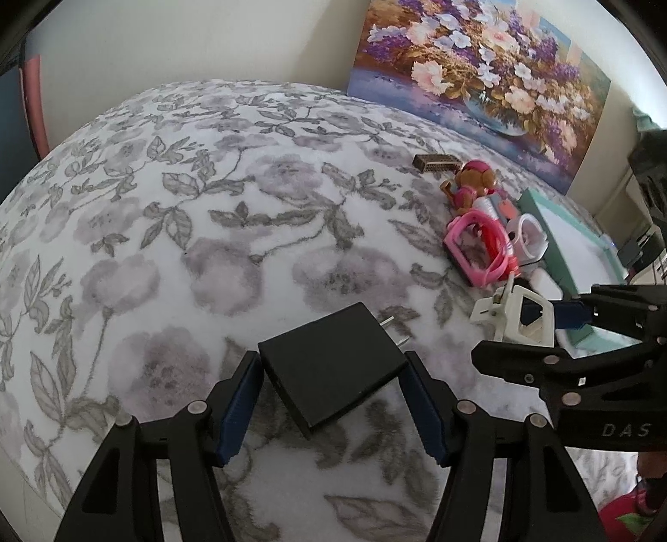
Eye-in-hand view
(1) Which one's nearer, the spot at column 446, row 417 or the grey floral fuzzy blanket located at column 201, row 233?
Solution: Closer: the spot at column 446, row 417
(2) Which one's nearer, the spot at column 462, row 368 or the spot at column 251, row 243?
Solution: Closer: the spot at column 462, row 368
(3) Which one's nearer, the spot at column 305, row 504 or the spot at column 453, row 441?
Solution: Closer: the spot at column 453, row 441
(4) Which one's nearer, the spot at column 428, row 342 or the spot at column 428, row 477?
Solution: Closer: the spot at column 428, row 477
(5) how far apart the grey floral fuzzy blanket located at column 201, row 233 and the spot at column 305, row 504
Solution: Roughly 17.8 centimetres.
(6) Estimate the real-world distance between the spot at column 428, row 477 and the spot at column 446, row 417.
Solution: roughly 7.0 centimetres
